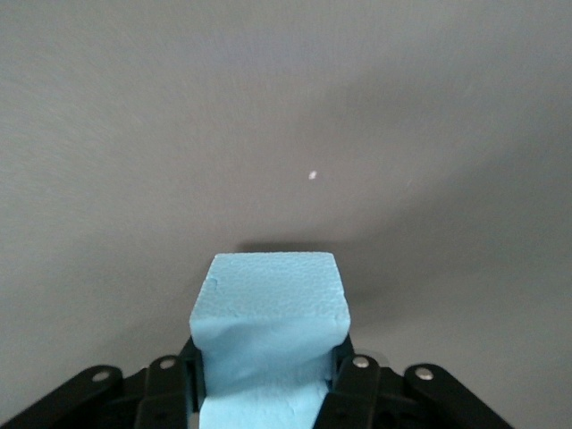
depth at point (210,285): 142mm
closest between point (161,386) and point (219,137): Point (161,386)
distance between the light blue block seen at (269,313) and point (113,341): 124mm
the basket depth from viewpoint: Not found
